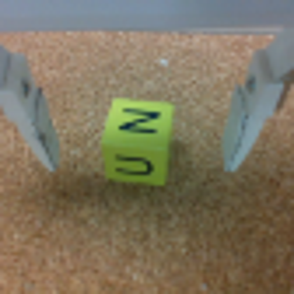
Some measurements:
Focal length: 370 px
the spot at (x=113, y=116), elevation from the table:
3.4 centimeters
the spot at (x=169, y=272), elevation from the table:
0.0 centimeters
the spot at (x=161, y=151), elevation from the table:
3.2 centimeters
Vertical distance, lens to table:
18.1 centimeters
